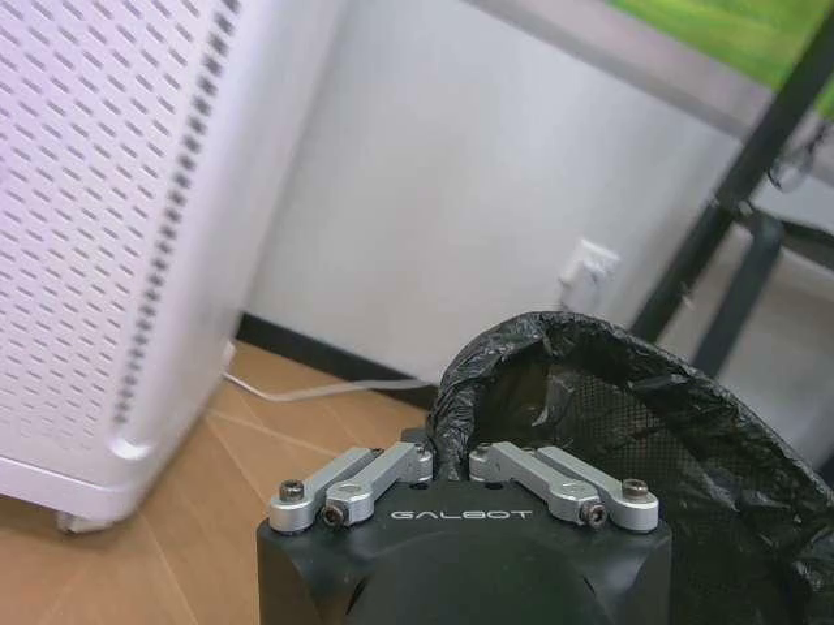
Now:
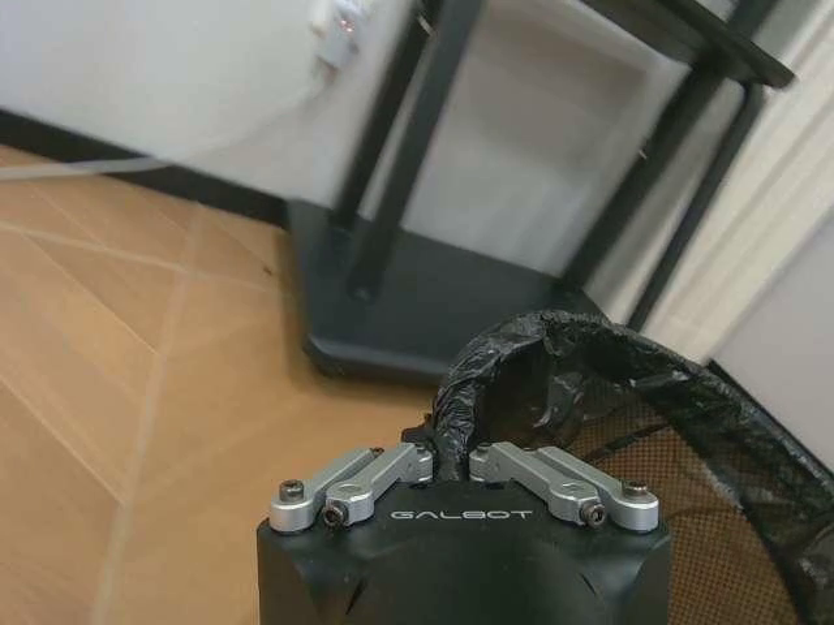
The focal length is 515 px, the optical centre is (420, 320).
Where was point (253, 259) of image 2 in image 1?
hidden
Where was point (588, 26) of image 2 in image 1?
[819, 276]
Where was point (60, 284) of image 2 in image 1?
hidden
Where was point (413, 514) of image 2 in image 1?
moved
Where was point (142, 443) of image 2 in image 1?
out of view
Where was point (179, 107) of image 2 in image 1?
[442, 340]
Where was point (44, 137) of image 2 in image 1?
[336, 361]
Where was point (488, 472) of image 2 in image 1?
moved
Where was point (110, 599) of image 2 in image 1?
out of view
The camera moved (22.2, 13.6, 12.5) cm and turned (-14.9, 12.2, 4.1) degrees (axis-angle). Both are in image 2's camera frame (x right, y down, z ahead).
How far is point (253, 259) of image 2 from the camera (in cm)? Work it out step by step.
In image 1: hidden, so can't triangulate
Depth ≈ 85.2 cm
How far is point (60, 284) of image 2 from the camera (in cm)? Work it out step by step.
In image 1: hidden, so can't triangulate
Depth ≈ 61.4 cm
